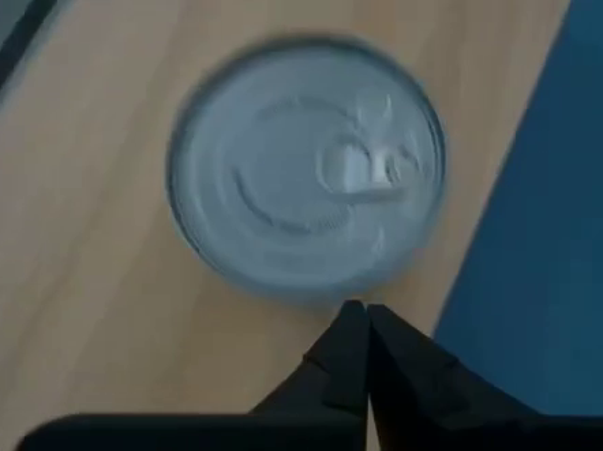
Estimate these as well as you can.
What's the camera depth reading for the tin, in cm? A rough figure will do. 13 centimeters
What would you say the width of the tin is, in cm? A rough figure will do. 8 centimeters
